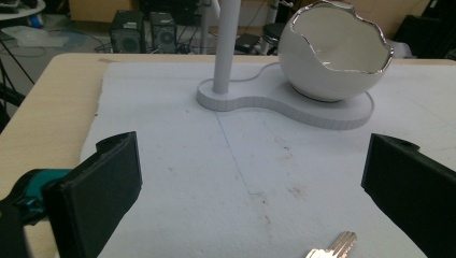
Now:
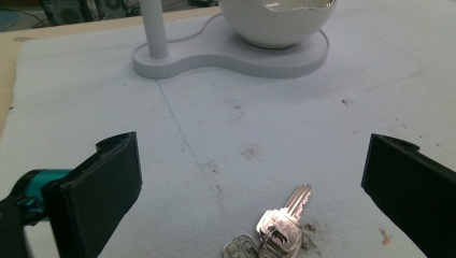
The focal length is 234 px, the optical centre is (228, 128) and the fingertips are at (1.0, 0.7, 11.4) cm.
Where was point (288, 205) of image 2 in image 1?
[333, 248]
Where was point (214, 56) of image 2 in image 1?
[268, 99]
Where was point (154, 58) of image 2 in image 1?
[216, 93]
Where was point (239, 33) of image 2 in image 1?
[291, 83]
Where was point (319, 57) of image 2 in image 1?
[364, 115]
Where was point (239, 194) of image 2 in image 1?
[286, 227]
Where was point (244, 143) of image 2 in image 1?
[292, 182]
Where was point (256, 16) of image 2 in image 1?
[310, 70]
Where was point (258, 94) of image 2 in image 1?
[305, 139]
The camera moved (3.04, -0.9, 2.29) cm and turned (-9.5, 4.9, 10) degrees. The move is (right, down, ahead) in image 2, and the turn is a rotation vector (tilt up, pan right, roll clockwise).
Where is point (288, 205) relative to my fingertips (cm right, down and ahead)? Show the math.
In image 1: (333, 248)
Lens distortion: small
Without the rotation = (333, 248) rotated by (9.5, -4.9, -10) degrees = (318, 183)
Disparity in x = 318 - 288 = 30 px
Pixels from centre = 318 - 228 = 90 px
Depth = (focal length * move right - pixels from centre * move ahead) / disparity = (234 * 3.04 - 90 * 2.29) / 30 = (711.36 - 206.1) / 30 = 505.26 / 30 = 16.8 cm
Right of the camera = (x - centre x) * depth / focal length = (288 - 228) * 16.8 / 234 = 4.3 cm
Down from the camera = (y - centre y) * depth / focal length = (205 - 128) * 16.8 / 234 = 5.5 cm
Offset = (right, down, depth) - fingertips = (4.3, 5.5, 16.8) - (1.0, 0.7, 11.4) = (3.3, 4.8, 5.4) cm
Between the fingers? no
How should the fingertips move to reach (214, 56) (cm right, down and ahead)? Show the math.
In image 1: (268, 99)
Lens distortion: small
Without the rotation = (268, 99) rotated by (9.5, -4.9, -10) degrees = (240, 54)
Disparity in x = 240 - 214 = 26 px
Pixels from centre = 240 - 228 = 12 px
Depth = (focal length * move right - pixels from centre * move ahead) / disparity = (234 * 3.04 - 12 * 2.29) / 26 = (711.36 - 27.48) / 26 = 683.88 / 26 = 26.3 cm
Right of the camera = (x - centre x) * depth / focal length = (214 - 228) * 26.3 / 234 = -1.6 cm
Down from the camera = (y - centre y) * depth / focal length = (56 - 128) * 26.3 / 234 = -8.1 cm
Offset = (right, down, depth) - fingertips = (-1.6, -8.1, 26.3) - (1.0, 0.7, 11.4) = (-2.6, -8.8, 14.9) cm
Between the fingers? no
